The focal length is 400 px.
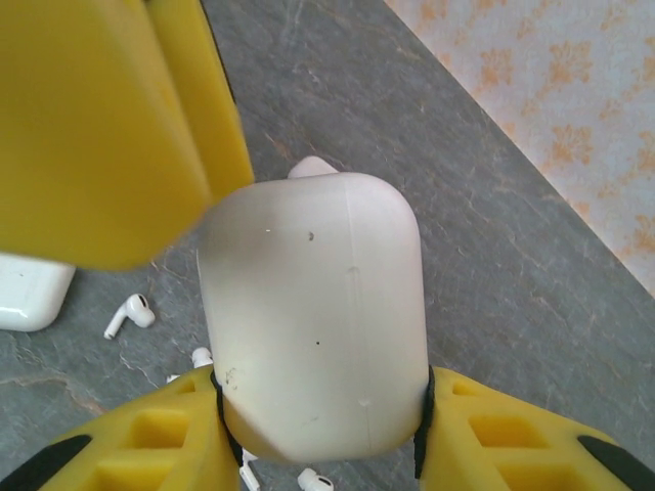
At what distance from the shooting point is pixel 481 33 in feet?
1.753

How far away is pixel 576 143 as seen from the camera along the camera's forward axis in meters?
0.485

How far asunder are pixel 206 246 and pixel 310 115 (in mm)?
377

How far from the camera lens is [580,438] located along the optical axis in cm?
6.1

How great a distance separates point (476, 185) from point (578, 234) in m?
0.139

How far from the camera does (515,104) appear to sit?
1.738ft

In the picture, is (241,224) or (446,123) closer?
(241,224)

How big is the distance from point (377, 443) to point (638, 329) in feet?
1.538

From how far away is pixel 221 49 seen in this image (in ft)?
1.435

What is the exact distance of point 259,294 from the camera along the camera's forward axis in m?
0.071

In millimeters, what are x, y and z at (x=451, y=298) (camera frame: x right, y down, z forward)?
(108, 51, 360)

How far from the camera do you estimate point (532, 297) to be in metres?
0.392

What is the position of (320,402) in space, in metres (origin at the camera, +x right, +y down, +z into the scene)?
(-0.002, 0.029, 0.071)

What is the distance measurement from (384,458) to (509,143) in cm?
41.8

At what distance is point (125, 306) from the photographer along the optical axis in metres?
0.261

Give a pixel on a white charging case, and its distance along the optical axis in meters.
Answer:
(312,317), 0.071 meters

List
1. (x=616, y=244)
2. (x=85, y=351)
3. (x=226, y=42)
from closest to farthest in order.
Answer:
(x=85, y=351)
(x=226, y=42)
(x=616, y=244)

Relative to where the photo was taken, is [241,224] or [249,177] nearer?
[241,224]
